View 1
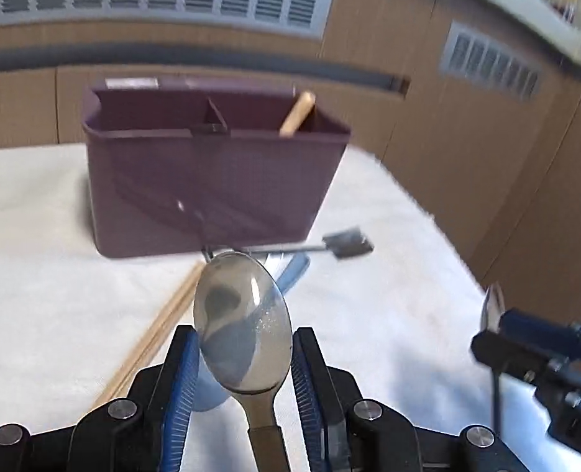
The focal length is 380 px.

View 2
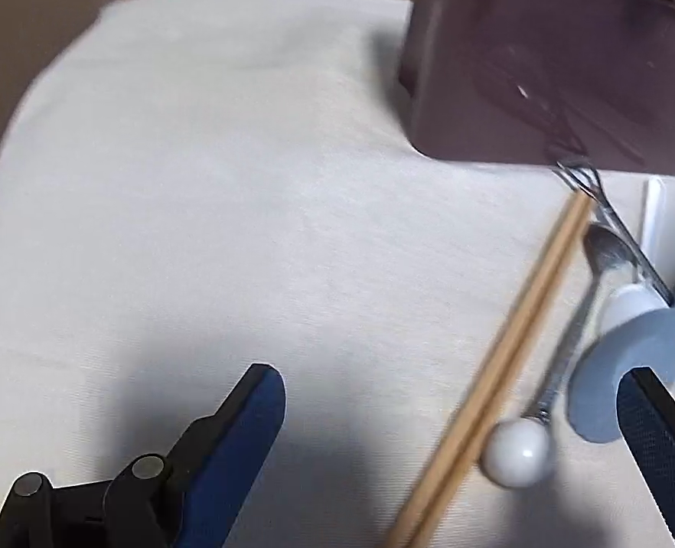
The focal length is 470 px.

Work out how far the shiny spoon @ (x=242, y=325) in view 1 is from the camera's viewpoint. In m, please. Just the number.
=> 0.125
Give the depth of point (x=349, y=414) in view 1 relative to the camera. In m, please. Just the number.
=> 0.078
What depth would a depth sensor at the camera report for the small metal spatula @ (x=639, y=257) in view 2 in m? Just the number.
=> 0.182
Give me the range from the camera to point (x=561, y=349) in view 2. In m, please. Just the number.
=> 0.157
